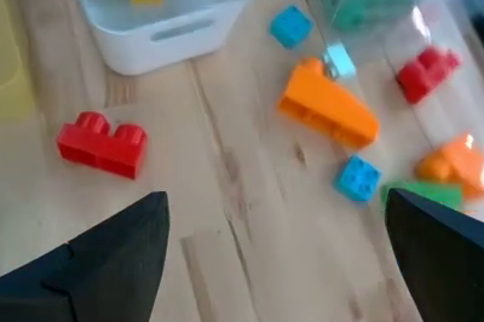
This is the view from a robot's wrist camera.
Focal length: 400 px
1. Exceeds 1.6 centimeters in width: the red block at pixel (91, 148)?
Yes
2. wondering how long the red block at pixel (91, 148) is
6.4 centimeters
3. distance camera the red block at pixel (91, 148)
30.1 centimeters
